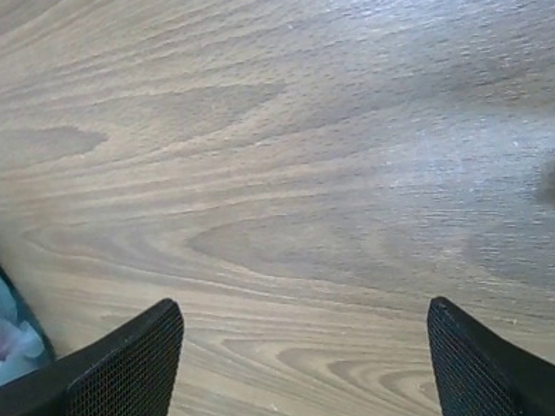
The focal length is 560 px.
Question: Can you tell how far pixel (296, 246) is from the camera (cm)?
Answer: approx. 24.3 cm

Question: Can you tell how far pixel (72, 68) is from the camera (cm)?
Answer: approx. 29.8 cm

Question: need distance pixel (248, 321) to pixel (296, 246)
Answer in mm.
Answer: approx. 72 mm

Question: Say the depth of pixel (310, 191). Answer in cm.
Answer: approx. 22.2 cm

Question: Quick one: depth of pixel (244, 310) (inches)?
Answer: approx. 11.5 in

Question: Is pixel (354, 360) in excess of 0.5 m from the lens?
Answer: no

